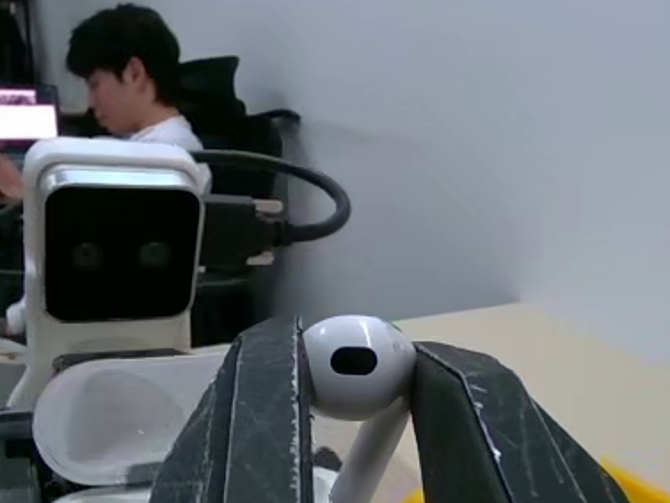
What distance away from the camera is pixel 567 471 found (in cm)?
6.6

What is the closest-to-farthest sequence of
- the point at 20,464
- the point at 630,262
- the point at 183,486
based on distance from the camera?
the point at 183,486 → the point at 20,464 → the point at 630,262

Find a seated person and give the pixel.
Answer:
(128, 61)

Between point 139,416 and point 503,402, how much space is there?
0.106m

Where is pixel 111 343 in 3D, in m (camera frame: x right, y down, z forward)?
(-0.062, 0.026, 0.191)

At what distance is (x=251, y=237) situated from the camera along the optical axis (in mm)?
216

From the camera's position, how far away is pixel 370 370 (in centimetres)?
9.5

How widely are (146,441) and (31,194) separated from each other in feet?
0.236

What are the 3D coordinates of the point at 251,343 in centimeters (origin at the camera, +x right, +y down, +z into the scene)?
(-1.0, 1.2, 8.7)

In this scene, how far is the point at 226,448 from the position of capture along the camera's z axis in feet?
0.215

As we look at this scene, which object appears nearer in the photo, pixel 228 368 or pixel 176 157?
pixel 228 368

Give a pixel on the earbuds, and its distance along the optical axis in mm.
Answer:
(354, 367), 95 mm

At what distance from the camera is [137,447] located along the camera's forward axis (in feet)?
0.496

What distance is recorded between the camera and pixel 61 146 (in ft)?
0.588

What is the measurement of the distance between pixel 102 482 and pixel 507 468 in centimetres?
10.5

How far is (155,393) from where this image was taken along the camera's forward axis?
16.5 cm

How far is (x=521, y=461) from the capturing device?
67 mm

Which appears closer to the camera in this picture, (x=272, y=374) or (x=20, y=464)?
(x=272, y=374)
